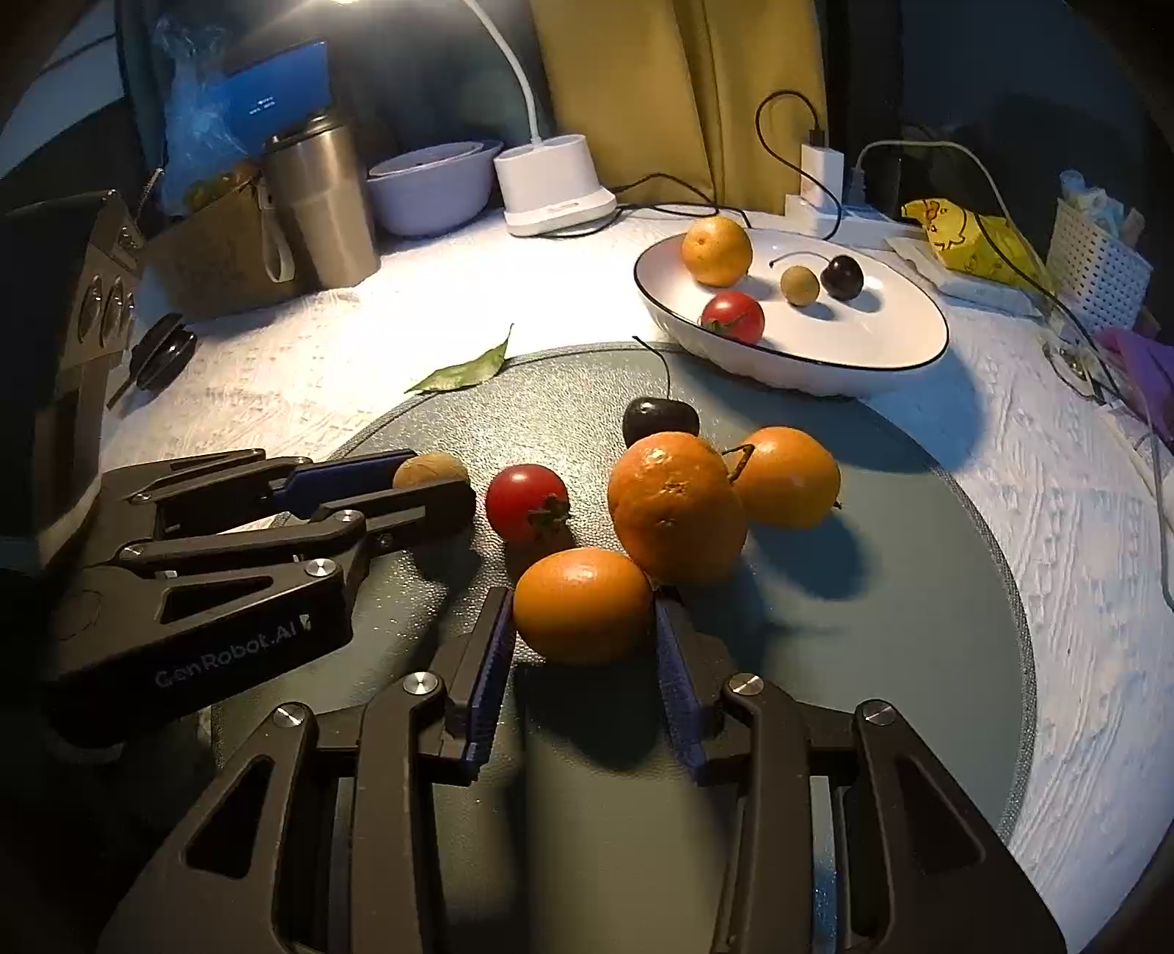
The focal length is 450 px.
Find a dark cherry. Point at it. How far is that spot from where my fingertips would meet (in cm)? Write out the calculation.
Where the fingertips would meet: at (585, 604), depth ≈ 12.9 cm
Dark cherry: at (650, 415), depth ≈ 15.8 cm
Forward = object depth − fingertip depth = 15.8 − 12.9 = 2.9 cm
Right of the fingertips ≈ 2.3 cm
Down from the fingertips ≈ -5.9 cm
Straight-line distance = √(forward² + right² + down²) = √(2.9² + 2.3² + (-5.9)²) = 7.0 cm
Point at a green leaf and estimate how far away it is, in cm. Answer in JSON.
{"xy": [462, 376], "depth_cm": 22.4}
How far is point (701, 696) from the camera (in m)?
0.074
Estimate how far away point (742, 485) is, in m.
0.137
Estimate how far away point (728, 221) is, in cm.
22.7
